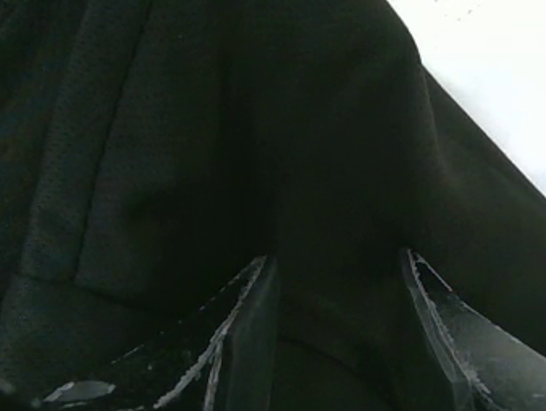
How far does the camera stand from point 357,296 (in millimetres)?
157

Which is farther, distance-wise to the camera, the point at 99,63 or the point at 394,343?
the point at 394,343

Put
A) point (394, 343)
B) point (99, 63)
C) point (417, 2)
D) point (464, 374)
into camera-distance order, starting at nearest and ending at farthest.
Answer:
point (464, 374), point (99, 63), point (417, 2), point (394, 343)

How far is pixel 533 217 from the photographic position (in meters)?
0.165

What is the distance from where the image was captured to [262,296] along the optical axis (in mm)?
121

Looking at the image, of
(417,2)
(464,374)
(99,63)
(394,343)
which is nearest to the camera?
(464,374)

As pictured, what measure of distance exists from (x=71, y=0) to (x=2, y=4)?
12 mm

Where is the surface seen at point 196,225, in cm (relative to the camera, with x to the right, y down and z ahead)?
(-1.6, 0.4, 13.7)

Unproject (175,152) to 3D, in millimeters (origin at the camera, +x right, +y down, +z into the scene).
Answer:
(-19, -10, 129)

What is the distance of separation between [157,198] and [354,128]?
0.045 metres

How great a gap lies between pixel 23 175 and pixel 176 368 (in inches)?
2.42

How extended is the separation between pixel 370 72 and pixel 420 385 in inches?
2.64

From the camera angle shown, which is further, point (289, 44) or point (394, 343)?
point (394, 343)

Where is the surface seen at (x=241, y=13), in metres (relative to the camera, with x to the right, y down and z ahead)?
(-0.006, -0.038, 0.127)

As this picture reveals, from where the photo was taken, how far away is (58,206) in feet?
0.414

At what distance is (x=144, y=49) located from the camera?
0.398 ft

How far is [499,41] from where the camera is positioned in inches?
6.11

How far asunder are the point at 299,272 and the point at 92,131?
0.190ft

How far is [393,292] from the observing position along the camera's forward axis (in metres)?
0.158

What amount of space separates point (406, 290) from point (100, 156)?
64 millimetres

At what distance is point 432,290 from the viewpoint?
0.379 feet

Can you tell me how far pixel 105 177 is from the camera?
0.126 meters

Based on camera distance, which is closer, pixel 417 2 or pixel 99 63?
pixel 99 63
